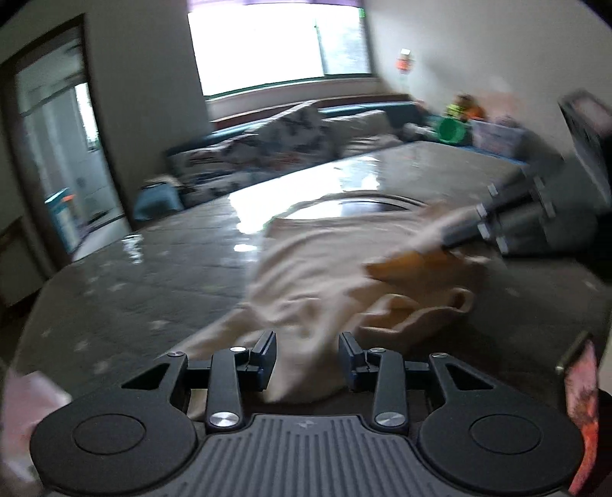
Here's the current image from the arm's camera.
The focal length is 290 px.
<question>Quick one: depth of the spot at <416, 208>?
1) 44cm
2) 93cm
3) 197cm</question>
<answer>1)</answer>
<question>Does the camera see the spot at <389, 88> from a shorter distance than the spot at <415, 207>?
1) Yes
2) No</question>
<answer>2)</answer>
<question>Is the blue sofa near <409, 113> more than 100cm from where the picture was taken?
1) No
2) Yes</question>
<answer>2)</answer>
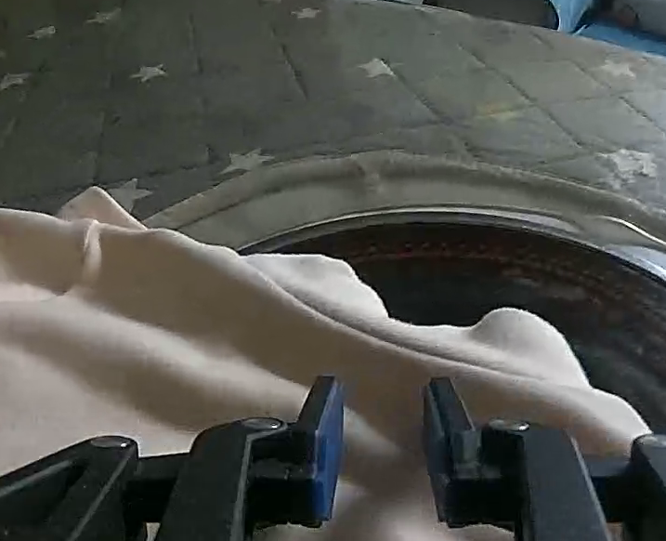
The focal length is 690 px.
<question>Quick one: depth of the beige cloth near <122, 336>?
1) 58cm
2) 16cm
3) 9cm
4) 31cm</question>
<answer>2)</answer>
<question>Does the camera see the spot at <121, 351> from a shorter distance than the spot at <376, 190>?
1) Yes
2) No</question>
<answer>1)</answer>
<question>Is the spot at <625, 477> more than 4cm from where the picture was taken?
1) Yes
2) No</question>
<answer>1)</answer>
